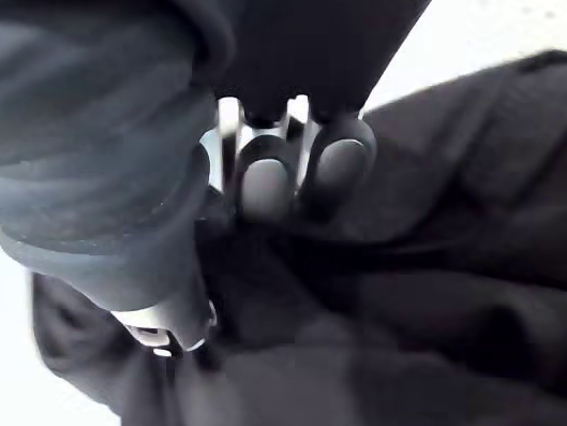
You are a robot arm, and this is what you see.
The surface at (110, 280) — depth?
57 millimeters
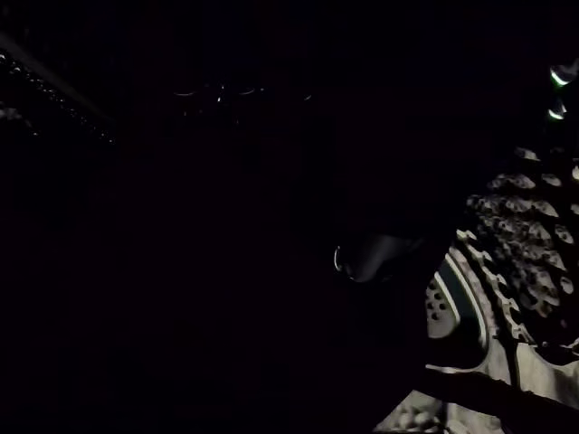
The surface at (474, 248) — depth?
401 millimeters
